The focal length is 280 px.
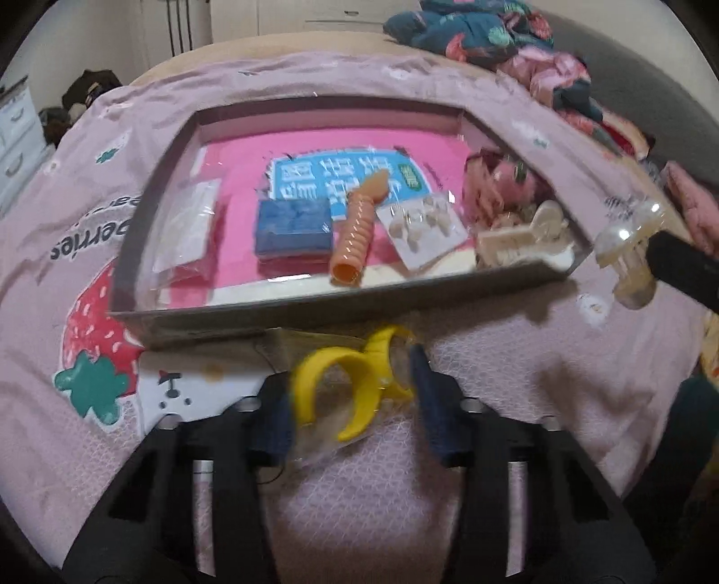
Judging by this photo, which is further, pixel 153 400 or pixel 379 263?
pixel 379 263

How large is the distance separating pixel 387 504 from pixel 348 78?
1.572ft

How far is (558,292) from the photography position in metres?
0.168

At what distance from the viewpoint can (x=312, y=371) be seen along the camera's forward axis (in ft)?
0.292

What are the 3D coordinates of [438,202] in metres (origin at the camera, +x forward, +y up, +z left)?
(0.176, 0.056, -0.054)

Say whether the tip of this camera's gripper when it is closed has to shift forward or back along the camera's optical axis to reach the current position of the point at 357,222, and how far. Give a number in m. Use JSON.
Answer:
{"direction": "forward", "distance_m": 0.027}

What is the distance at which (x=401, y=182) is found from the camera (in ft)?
0.678

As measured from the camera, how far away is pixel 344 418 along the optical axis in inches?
3.94

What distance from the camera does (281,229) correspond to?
5.43 inches

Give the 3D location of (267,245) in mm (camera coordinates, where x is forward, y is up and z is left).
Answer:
(139, 22, 48)

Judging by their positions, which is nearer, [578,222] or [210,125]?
[578,222]

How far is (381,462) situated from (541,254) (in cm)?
13.5

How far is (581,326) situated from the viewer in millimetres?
152

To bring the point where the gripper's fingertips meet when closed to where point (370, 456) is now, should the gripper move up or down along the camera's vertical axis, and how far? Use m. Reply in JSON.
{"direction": "down", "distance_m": 0.038}

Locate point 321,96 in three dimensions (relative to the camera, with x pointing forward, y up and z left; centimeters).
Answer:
(23.0, 19.2, 3.7)

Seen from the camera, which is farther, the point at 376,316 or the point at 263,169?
the point at 263,169

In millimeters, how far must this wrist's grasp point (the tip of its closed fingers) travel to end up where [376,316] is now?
22

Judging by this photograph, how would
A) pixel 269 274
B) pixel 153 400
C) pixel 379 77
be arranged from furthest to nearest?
pixel 379 77 > pixel 269 274 > pixel 153 400

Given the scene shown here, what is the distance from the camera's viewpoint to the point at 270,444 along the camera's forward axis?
0.064 meters

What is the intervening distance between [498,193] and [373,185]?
91mm

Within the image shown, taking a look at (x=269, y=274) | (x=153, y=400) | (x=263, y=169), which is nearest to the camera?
(x=153, y=400)

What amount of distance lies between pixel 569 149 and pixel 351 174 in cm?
40.8

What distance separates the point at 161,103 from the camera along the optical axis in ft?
0.924

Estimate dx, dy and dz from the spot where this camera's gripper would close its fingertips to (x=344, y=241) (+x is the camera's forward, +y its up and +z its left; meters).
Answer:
(0.019, 0.059, 0.008)

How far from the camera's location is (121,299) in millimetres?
96

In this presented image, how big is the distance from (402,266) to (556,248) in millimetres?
96

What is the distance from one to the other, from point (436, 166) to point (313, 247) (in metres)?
0.153
